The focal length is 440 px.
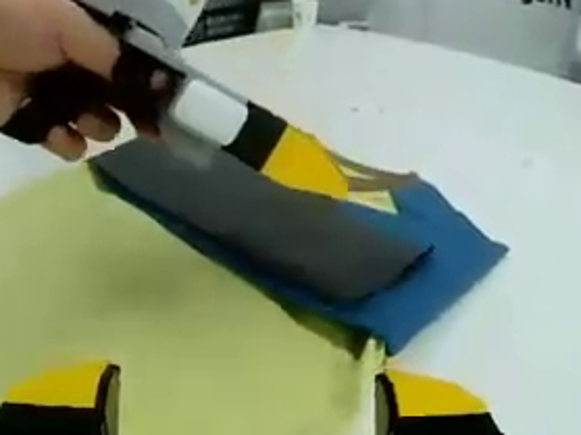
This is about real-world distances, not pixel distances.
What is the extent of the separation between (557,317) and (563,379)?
55mm

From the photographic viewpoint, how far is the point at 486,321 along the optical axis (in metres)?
0.253

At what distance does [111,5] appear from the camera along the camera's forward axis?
0.176m

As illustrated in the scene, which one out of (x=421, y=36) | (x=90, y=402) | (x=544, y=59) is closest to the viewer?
(x=90, y=402)

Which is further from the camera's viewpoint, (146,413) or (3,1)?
(146,413)

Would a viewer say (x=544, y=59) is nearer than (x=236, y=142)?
No

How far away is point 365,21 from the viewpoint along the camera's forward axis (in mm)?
2278

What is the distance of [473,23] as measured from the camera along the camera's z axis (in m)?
2.348

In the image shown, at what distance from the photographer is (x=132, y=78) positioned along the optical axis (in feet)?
0.608

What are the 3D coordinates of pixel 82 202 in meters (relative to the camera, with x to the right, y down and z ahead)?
(-0.174, -0.010, 0.342)

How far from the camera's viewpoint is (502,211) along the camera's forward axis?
1.188ft

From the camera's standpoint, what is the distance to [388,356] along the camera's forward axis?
8.69 inches

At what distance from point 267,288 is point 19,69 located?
0.619ft

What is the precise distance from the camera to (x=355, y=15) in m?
2.300

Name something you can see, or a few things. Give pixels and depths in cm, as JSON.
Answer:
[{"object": "folded garment", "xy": [319, 234], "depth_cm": 31.6}]

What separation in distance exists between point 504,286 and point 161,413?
23.1 centimetres

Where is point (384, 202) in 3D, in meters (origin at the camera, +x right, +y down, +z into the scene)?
(0.077, -0.011, 0.358)

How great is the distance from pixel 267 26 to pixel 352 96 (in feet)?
6.461
